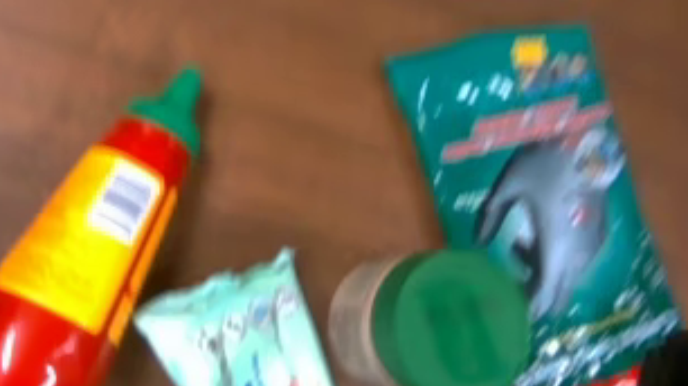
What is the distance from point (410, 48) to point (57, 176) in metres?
0.210

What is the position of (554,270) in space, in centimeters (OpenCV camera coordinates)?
(11.6, 4.2, 41.7)

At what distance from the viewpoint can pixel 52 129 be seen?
0.351m

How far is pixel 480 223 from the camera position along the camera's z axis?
0.407 metres

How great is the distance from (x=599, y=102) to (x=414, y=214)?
136mm

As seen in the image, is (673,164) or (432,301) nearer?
(432,301)

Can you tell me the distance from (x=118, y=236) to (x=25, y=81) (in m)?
0.105

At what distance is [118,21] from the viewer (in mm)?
371

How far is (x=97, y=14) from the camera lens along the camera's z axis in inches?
14.47

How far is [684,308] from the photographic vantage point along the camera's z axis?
46.6 cm

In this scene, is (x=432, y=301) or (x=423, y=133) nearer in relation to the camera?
(x=432, y=301)

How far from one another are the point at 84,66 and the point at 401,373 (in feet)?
0.702

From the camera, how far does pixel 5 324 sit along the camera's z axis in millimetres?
278

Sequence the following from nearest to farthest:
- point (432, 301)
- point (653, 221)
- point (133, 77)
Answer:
point (432, 301) → point (133, 77) → point (653, 221)

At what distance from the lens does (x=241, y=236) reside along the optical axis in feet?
1.231

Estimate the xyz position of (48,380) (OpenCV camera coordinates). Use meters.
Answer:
(-0.112, 0.071, 0.279)

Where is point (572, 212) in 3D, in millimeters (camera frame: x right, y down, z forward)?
(130, 10, 426)

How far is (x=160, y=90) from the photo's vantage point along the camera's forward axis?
0.373 meters

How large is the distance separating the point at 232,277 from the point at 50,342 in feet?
0.309

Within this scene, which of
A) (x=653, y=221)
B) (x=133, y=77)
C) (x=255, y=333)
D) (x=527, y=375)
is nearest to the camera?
(x=255, y=333)

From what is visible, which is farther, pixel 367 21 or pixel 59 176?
pixel 367 21

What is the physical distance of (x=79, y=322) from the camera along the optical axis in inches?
11.34

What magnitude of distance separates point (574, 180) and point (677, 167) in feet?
0.331
